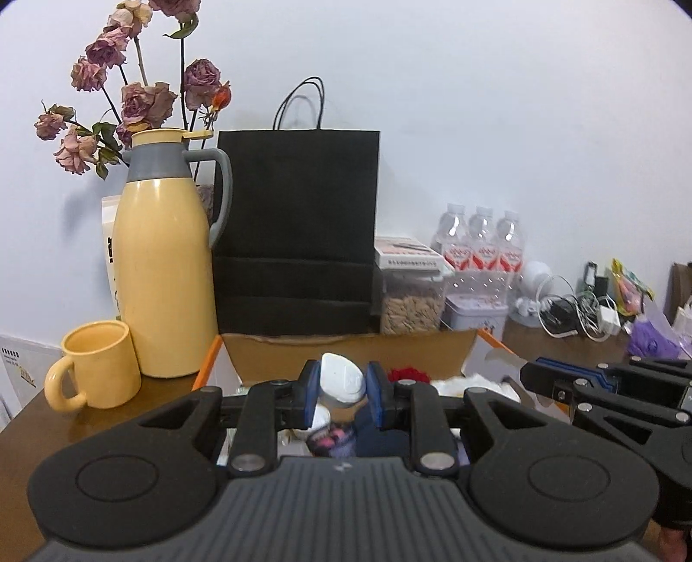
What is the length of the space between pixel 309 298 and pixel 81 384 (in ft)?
1.163

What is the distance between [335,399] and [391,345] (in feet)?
0.853

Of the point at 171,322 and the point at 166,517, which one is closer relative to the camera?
the point at 166,517

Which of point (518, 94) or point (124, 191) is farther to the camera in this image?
point (518, 94)

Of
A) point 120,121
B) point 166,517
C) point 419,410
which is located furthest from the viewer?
point 120,121

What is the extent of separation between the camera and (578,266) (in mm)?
642

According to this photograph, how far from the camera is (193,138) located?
0.341m

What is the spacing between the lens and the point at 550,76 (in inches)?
19.78

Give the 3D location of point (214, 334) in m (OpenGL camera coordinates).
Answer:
(-0.180, -0.064, -0.421)

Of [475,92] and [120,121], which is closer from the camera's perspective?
[120,121]

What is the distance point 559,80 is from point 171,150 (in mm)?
791

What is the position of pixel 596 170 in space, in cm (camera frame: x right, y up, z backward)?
(61.7, 29.1, -57.1)

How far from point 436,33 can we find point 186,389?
2.455ft

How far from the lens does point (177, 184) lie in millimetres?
337

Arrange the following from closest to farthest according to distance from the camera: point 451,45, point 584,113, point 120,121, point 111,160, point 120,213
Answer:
point 120,213 < point 111,160 < point 120,121 < point 451,45 < point 584,113

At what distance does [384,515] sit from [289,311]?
0.472 meters

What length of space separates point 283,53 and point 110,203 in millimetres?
406

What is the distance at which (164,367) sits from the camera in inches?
14.05

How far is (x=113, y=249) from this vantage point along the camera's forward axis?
1.067 feet

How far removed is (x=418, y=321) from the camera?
0.506 m

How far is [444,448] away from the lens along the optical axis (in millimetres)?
64

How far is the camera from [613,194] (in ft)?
1.934

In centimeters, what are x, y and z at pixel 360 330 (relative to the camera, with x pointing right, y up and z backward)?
(2.6, -6.7, -51.5)
